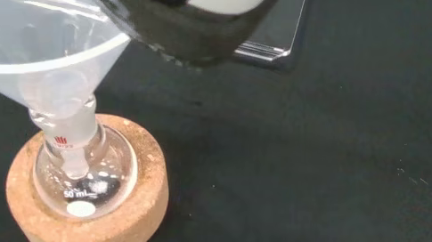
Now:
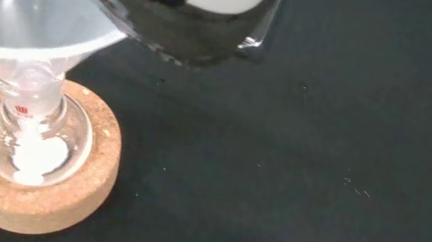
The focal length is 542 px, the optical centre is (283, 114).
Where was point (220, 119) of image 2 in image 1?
[261, 131]
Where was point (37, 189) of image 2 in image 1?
[92, 220]
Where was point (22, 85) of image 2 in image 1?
[56, 115]
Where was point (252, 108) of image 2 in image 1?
[291, 115]
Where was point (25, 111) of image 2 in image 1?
[64, 141]
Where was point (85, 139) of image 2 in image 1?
[131, 166]
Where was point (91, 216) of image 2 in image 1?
[148, 241]
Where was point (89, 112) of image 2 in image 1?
[131, 141]
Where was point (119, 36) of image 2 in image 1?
[124, 39]
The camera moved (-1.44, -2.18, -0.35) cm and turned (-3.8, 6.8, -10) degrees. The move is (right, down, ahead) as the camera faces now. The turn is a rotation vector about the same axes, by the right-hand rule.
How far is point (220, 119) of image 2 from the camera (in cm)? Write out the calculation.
Match in image 1: (261, 131)
Lens distortion: small
With the camera's turn undone = (261, 131) rotated by (3.8, -6.8, 10) degrees = (197, 85)
Disparity in y = 85 - 119 = -34 px
Pixels from centre = 85 - 114 = -29 px
Depth = (focal length * move down - pixels from centre * move ahead) / disparity = (542 * (-2.18) - (-29) * (-0.35)) / (-34) = (-1181.56 - 10.15) / (-34) = -1191.71 / (-34) = 35.1 cm
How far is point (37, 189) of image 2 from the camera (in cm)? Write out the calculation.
Match in image 1: (92, 220)
Lens distortion: small
With the camera's turn undone = (92, 220) rotated by (3.8, -6.8, 10) degrees = (5, 146)
Disparity in y = 146 - 189 = -43 px
Pixels from centre = 146 - 114 = 32 px
Depth = (focal length * move down - pixels from centre * move ahead) / disparity = (542 * (-2.18) - 32 * (-0.35)) / (-43) = (-1181.56 - (-11.2)) / (-43) = -1170.36 / (-43) = 27.2 cm
